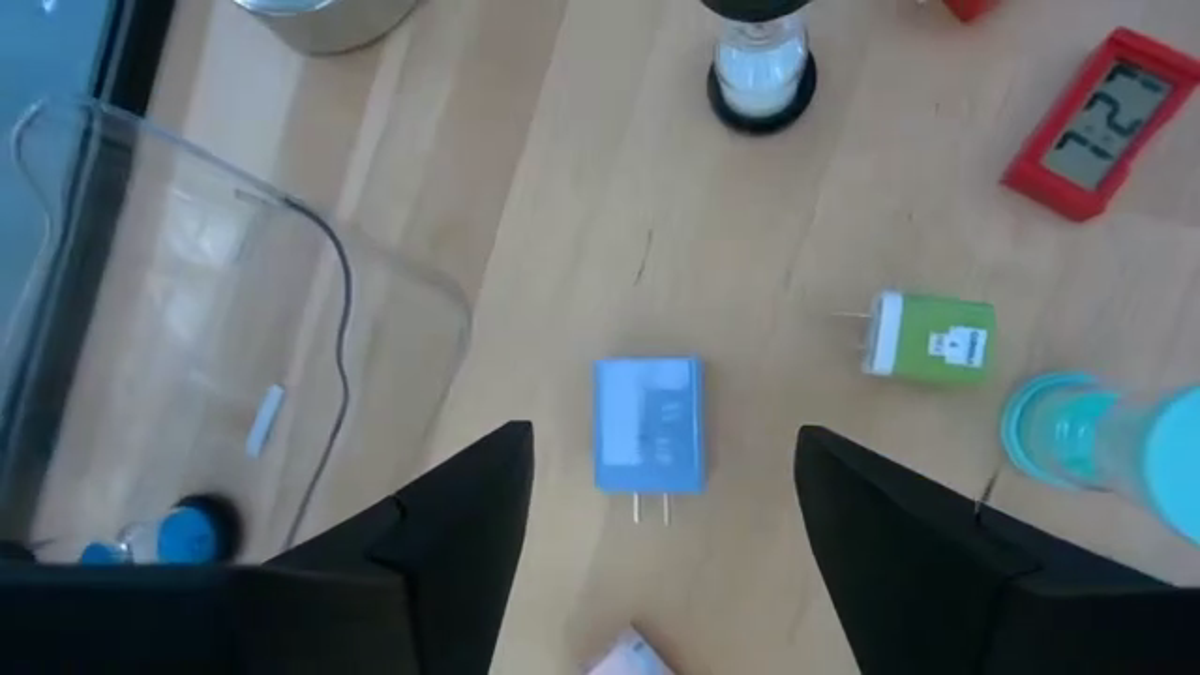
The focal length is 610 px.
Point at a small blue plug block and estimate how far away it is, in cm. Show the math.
Pixel: (653, 422)
Edges: (648, 357), (648, 494)
Apparent size = 494 − 357 = 137 px
Actual size ≈ 5.6 cm
Depth = focal length × actual size / apparent size = 610 × 5.6 / 137 = 24.9 cm
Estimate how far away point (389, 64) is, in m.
0.317
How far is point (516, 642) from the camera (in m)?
0.290
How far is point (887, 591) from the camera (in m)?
0.076
